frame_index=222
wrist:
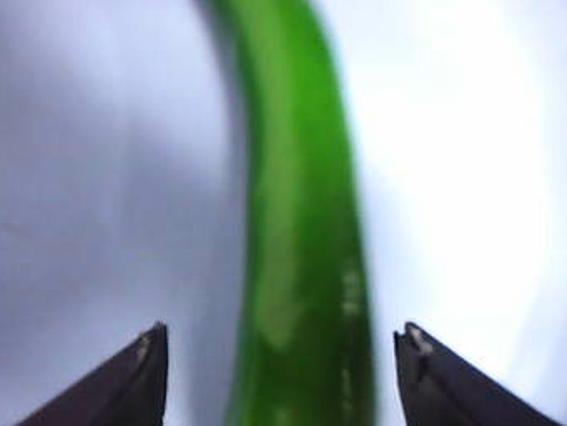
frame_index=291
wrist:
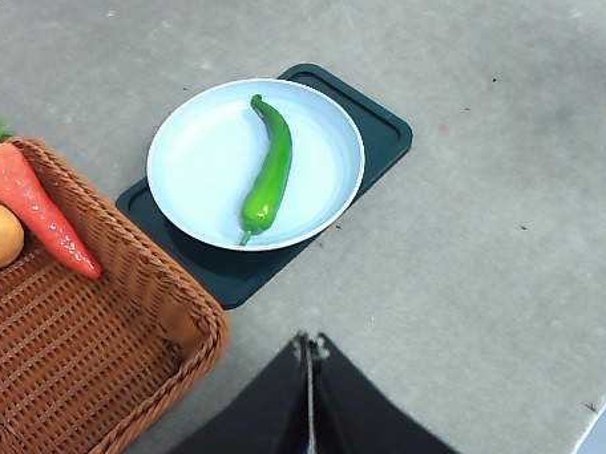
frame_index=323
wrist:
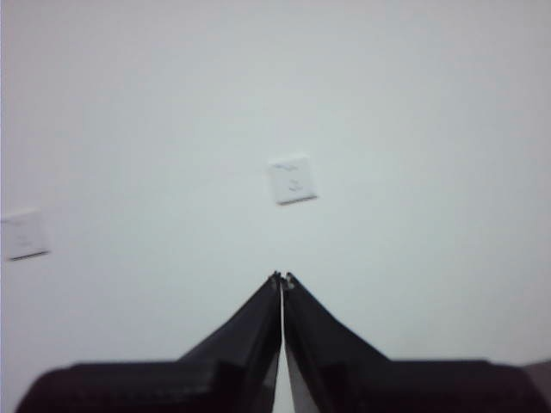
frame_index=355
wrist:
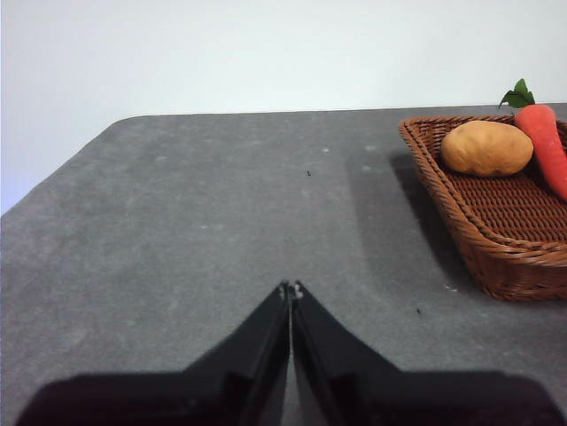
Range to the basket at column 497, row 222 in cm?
38.1 cm
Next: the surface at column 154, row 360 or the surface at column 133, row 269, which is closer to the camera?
the surface at column 154, row 360
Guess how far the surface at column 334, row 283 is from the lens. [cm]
32.9 cm
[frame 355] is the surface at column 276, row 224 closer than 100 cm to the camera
yes
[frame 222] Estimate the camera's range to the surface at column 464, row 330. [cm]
23.1 cm
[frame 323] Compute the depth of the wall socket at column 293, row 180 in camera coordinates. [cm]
81.1 cm
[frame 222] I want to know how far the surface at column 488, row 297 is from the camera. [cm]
23.1 cm
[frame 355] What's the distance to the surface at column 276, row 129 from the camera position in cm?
66.1 cm
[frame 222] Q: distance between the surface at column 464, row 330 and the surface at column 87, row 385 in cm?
14.9 cm
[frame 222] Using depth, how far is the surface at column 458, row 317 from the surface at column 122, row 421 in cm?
14.8 cm
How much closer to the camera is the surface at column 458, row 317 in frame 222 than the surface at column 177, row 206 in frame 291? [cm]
32.4 cm
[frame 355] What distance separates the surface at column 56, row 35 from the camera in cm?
66.9 cm
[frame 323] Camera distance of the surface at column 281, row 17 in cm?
82.3 cm
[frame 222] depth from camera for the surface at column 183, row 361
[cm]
22.0 cm
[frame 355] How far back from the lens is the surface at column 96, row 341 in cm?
28.2 cm
